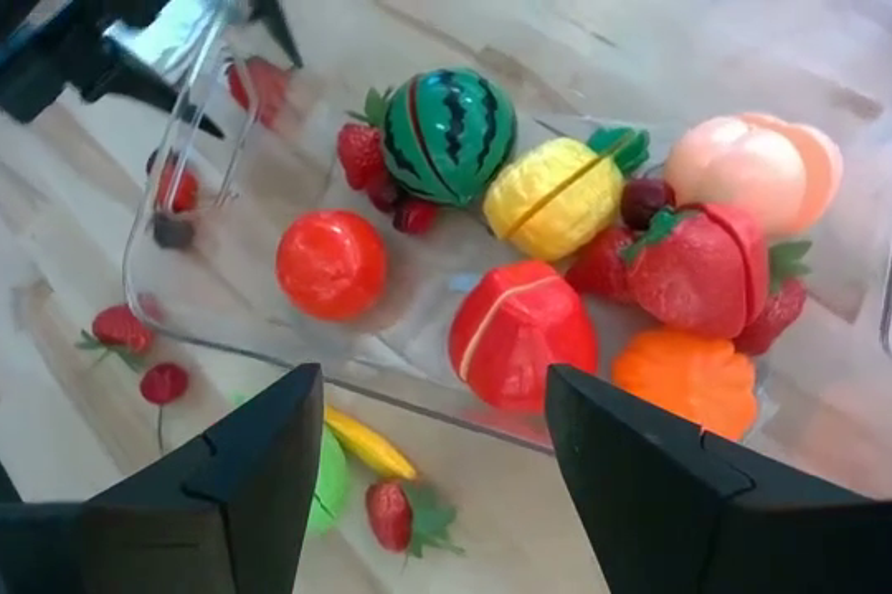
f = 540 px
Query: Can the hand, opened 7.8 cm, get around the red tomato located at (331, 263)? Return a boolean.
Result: True
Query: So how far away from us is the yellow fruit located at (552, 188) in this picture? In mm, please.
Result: 223 mm
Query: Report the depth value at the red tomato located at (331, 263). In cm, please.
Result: 24.9 cm
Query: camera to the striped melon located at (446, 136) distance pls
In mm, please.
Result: 237 mm
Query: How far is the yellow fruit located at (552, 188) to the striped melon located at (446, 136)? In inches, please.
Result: 2.0 in
